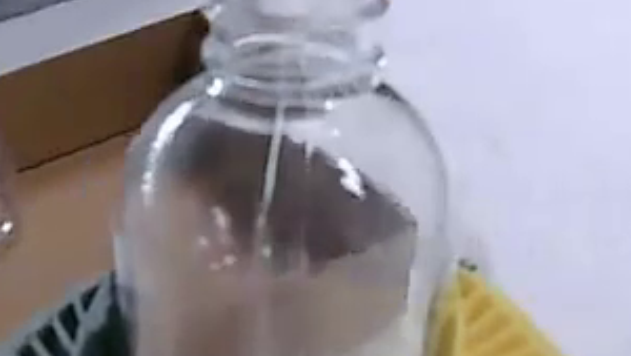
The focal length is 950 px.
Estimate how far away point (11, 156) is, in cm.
43.9
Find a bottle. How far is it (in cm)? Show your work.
Pixel: (282, 249)
Endpoints: (118, 286), (440, 286)
Apparent size = 440 - 118 = 322 px
Real size: about 4.1 cm
Distance from the camera = focal length * real size / apparent size = 950 * 4.1 / 322 = 12.1 cm
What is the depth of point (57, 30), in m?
0.571
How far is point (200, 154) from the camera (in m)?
0.115
